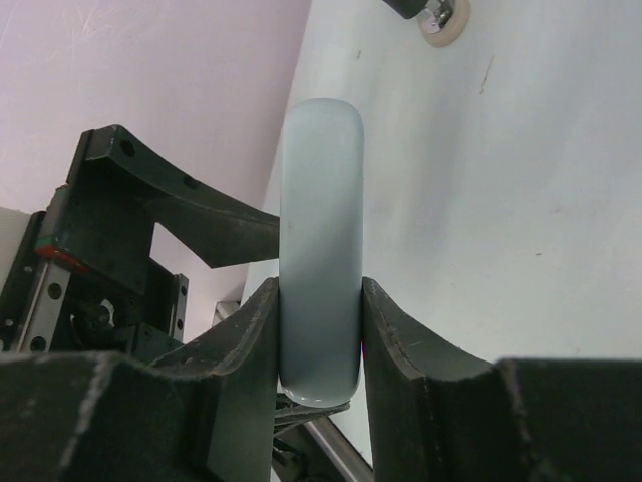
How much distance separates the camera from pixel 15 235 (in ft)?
0.50

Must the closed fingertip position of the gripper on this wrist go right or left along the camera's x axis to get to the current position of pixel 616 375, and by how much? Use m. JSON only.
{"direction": "right", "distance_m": 0.026}

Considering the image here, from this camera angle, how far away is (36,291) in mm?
146

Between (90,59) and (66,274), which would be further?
(90,59)

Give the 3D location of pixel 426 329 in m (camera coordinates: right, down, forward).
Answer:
(0.025, 0.023, 0.093)

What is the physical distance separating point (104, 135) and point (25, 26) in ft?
0.96

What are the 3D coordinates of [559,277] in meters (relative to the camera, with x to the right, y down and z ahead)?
(0.133, 0.025, 0.219)

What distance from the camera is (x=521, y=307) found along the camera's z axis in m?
0.23

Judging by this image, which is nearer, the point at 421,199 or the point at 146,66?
the point at 421,199

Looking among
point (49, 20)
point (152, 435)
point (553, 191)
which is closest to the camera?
point (152, 435)

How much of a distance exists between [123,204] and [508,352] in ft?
0.76

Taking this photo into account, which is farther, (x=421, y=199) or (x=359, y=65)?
(x=359, y=65)

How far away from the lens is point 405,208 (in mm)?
311

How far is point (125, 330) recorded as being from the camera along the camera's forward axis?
16.7 centimetres

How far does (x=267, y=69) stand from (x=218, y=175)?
0.15 meters

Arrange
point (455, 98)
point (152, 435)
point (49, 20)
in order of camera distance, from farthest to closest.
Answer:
point (49, 20), point (455, 98), point (152, 435)

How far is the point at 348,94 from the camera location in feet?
1.23

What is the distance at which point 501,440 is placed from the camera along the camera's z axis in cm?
3.9

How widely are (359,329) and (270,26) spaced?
448 millimetres

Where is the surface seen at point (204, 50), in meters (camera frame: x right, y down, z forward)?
(-0.136, -0.208, 0.443)

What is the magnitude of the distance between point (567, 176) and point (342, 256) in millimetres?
160

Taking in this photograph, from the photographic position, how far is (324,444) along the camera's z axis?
36.1 centimetres

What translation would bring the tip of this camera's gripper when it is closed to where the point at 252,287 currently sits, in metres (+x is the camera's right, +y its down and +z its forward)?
(-0.092, 0.051, 0.354)

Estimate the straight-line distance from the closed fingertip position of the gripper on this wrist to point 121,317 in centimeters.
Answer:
9.3

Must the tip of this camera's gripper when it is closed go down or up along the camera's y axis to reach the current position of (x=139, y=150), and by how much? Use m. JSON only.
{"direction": "up", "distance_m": 0.055}

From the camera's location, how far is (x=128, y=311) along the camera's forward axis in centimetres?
17.1

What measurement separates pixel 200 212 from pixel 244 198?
1.153ft
